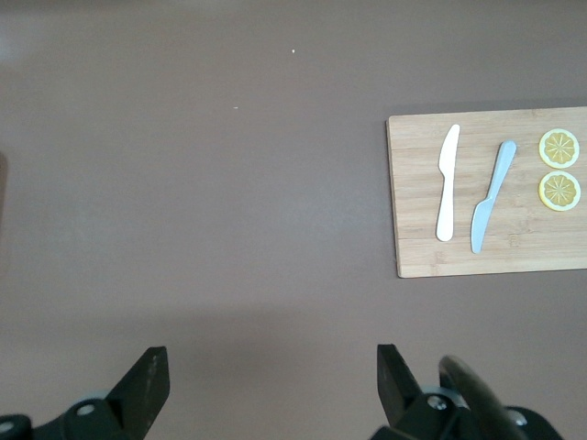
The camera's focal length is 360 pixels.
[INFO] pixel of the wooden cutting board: (412, 203)
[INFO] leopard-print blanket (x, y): no leopard-print blanket in view
